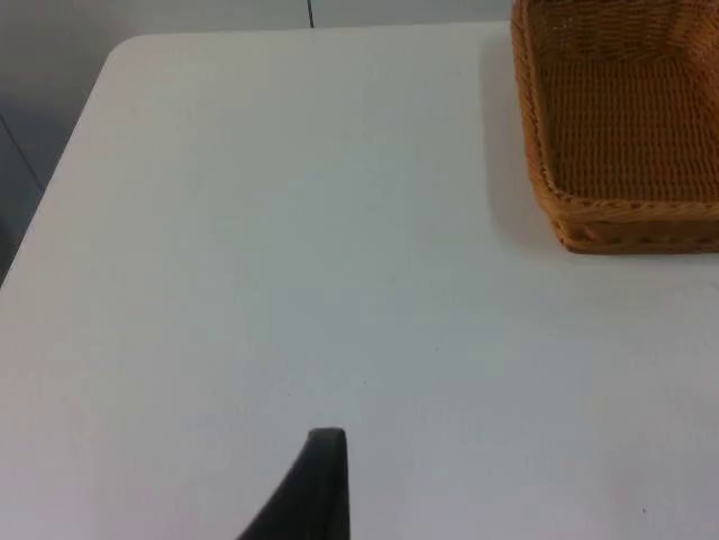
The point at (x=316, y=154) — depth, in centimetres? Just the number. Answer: 61.4
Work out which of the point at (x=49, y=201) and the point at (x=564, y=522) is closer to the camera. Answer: point at (x=564, y=522)
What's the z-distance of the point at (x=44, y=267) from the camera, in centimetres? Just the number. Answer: 54.0
